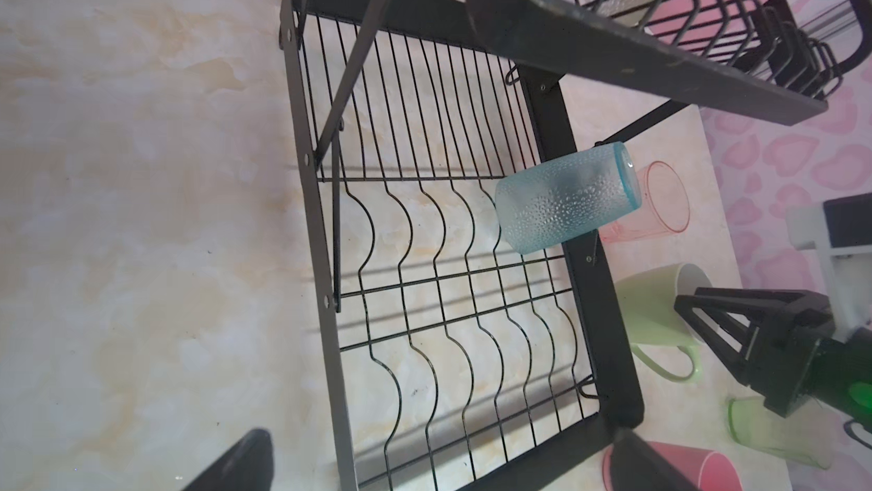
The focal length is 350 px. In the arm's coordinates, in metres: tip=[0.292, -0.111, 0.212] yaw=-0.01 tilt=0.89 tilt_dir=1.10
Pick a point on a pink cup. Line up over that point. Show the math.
Pink cup: pixel (710, 470)
Spot straight below the gripper: (304, 399)
Error right in the image ~ 0.365 m
Error up in the image ~ -0.070 m
Image right, in the arm's axes = (cos(yaw), sin(yaw)) = (cos(-0.01), sin(-0.01)) = (1.000, -0.010)
Image up, in the arm's axes = (-sin(yaw), cos(yaw)) = (0.010, 1.000)
Move = error right * image right + error up * image up = 0.365 * (1.000, -0.010) + (-0.070) * (0.010, 1.000) = (0.364, -0.074) m
Goal = tip + move = (0.292, -0.111) + (0.364, -0.074) = (0.656, -0.185) m
Distance to move = sqrt(0.364**2 + (-0.074)**2) = 0.371 m
Lined up before moving (within 0.02 m)? 0.371 >= 0.02, so no
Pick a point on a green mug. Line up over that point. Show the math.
Green mug: pixel (647, 292)
Spot straight below the gripper: (304, 399)
Error right in the image ~ 0.332 m
Error up in the image ~ 0.090 m
Image right, in the arm's axes = (cos(yaw), sin(yaw)) = (cos(-0.01), sin(-0.01)) = (1.000, -0.010)
Image up, in the arm's axes = (-sin(yaw), cos(yaw)) = (0.010, 1.000)
Move = error right * image right + error up * image up = 0.332 * (1.000, -0.010) + 0.090 * (0.010, 1.000) = (0.333, 0.087) m
Goal = tip + move = (0.292, -0.111) + (0.333, 0.087) = (0.625, -0.024) m
Distance to move = sqrt(0.333**2 + 0.087**2) = 0.344 m
Lined up before moving (within 0.02 m)? 0.344 >= 0.02, so no
